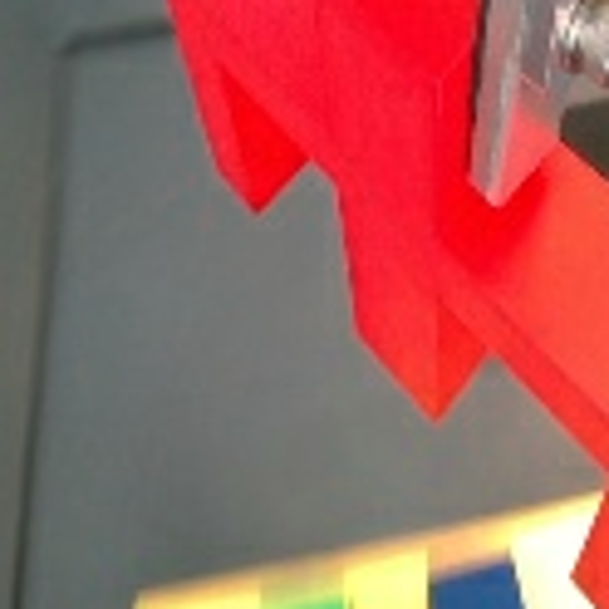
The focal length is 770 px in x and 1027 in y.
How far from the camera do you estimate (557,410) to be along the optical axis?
0.512 feet

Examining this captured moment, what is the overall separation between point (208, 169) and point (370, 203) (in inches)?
14.76

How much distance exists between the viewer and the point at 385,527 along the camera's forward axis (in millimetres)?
418

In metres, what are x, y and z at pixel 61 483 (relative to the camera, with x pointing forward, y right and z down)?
(0.456, -0.136, 0.075)

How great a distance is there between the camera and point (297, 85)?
0.596 feet

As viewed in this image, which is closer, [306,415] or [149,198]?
[306,415]

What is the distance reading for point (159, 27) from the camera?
23.58 inches

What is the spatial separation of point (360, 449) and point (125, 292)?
173 millimetres

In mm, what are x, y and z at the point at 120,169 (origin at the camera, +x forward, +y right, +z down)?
(547, -127, -71)

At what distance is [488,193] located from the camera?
146 mm

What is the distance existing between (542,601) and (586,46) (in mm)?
266

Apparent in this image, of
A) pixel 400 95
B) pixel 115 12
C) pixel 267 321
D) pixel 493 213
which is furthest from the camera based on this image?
pixel 115 12

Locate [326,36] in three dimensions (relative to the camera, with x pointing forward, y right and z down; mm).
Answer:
(151, 5, -40)

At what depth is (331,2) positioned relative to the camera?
14.4cm

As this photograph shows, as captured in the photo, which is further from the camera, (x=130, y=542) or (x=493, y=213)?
(x=130, y=542)

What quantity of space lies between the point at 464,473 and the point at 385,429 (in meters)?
0.048

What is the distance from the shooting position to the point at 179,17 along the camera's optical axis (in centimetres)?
21.7

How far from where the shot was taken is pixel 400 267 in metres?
0.182

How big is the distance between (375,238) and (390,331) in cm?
3.2

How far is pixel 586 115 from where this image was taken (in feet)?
1.550

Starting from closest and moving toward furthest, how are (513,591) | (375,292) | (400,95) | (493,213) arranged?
1. (400,95)
2. (493,213)
3. (375,292)
4. (513,591)

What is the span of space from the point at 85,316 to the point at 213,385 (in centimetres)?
9.4

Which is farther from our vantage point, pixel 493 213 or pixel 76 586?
pixel 76 586
